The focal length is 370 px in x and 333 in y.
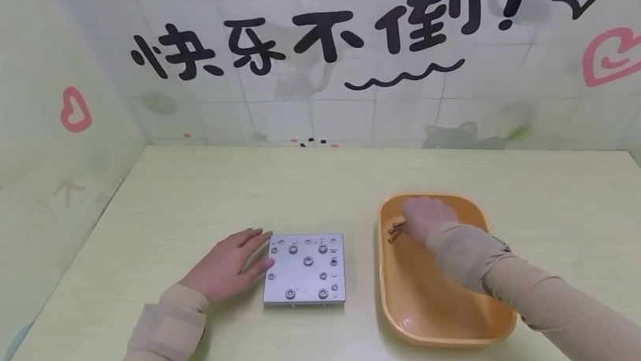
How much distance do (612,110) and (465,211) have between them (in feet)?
1.17

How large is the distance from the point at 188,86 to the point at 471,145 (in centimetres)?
56.7

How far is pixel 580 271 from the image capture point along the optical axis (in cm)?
57.4

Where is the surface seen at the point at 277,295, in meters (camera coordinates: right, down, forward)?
(-0.060, 0.174, 0.540)

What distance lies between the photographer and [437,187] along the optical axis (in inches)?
27.22

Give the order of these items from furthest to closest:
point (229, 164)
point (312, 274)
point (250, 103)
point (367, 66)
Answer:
point (229, 164) → point (250, 103) → point (367, 66) → point (312, 274)

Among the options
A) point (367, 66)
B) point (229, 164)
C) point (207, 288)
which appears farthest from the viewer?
point (229, 164)

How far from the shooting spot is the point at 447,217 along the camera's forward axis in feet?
1.64

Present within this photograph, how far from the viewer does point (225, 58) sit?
61.3 centimetres

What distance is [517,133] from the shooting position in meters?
0.72

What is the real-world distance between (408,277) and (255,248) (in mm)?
237

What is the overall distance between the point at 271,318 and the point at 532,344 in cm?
34.3

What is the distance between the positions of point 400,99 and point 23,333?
2.315ft

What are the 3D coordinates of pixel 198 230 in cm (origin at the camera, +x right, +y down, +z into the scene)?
(-21.5, 9.5, 67.4)

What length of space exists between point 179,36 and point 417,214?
18.62 inches

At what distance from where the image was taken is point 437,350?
51.5 centimetres

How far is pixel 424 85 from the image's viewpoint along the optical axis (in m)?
0.65

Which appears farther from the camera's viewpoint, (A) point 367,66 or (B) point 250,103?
(B) point 250,103

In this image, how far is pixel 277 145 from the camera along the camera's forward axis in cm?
80.8

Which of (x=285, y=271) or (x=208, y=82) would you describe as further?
(x=208, y=82)

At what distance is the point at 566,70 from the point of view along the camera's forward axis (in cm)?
60.0

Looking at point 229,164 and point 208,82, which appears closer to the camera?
point 208,82

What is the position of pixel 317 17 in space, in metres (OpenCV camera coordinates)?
(-0.005, -0.271, 0.544)
